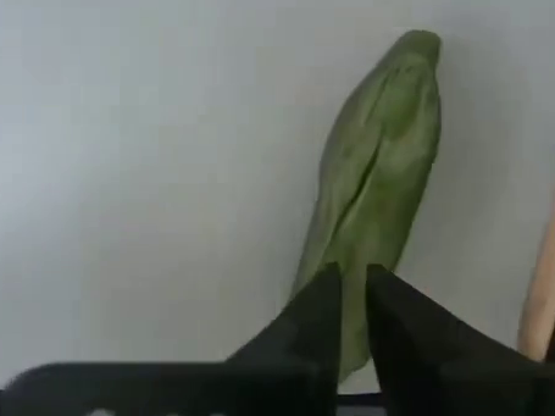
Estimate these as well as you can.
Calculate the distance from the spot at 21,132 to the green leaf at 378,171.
roughly 13 centimeters
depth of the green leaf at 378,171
Around 13 centimeters.
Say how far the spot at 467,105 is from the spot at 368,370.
About 13 centimeters apart.
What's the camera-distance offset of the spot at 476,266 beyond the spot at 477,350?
Something like 11 centimeters.
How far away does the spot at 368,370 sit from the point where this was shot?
Close to 19 centimeters.
